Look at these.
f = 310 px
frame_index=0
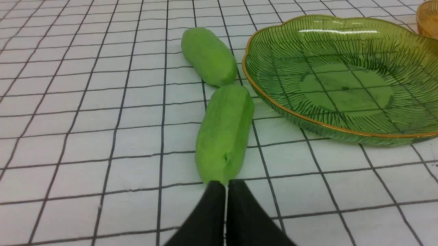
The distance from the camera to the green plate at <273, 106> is 299 mm.
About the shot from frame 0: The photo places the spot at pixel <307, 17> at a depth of 422 mm.
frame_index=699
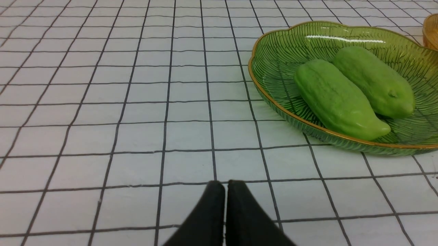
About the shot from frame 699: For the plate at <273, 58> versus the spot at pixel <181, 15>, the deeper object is the spot at pixel <181, 15>.
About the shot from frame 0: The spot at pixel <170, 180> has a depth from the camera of 272 mm.
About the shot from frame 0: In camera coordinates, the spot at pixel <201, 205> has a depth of 94 mm.
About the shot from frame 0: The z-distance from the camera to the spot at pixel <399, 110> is 338 mm.
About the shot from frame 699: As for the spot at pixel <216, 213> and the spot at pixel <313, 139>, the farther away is the spot at pixel <313, 139>.
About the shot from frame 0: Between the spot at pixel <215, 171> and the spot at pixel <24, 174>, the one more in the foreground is the spot at pixel <215, 171>.
